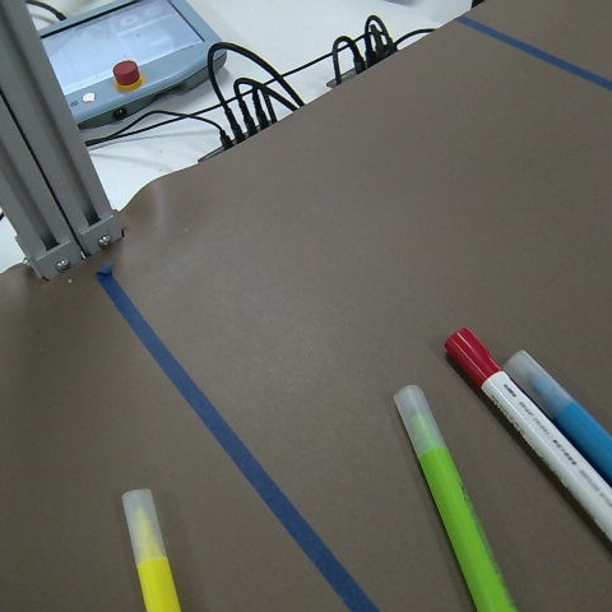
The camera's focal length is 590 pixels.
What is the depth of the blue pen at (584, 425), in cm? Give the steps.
Physical size ≈ 1.5 cm
Edges: (570, 440), (593, 418)
Apparent size = √((593 − 570)² + (440 − 418)²) = 32 px
Depth = focal length × physical size / apparent size = 590 × 1.5 / 32 = 27.7 cm
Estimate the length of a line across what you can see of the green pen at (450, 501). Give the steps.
Physical size ≈ 1.5 cm
Edges: (437, 507), (466, 495)
Apparent size = √((466 − 437)² + (507 − 495)²) = 31 px
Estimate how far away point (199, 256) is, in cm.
40.4
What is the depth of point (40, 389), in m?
0.358
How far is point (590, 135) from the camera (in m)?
0.422
